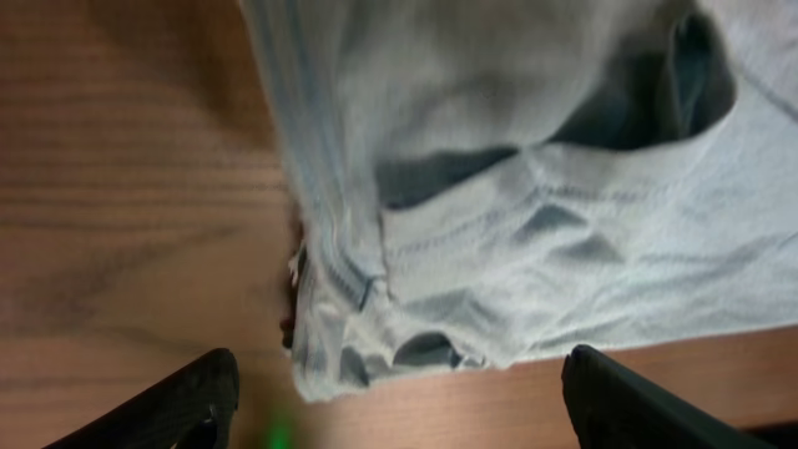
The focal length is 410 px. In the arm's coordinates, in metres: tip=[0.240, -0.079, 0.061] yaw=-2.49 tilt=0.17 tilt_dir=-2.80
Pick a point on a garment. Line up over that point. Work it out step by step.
Garment: pixel (541, 144)
Spot straight below the gripper: (371, 227)
Error right in the image: about 0.064 m
Error up in the image: about 0.031 m
Image right, in the arm's axes = (cos(yaw), sin(yaw)) = (cos(-2.49), sin(-2.49)) = (-0.795, -0.606)
Image up, in the arm's axes = (-sin(yaw), cos(yaw)) = (0.606, -0.795)
Move = error right * image right + error up * image up = 0.064 * (-0.795, -0.606) + 0.031 * (0.606, -0.795) = (-0.032, -0.063) m
New position = tip + move = (0.240, -0.079) + (-0.032, -0.063) = (0.208, -0.142) m
Distance to move = sqrt((-0.032)^2 + (-0.063)^2) = 0.071 m
Lined up to begin with (within 0.02 m)? 0.071 >= 0.02, so no
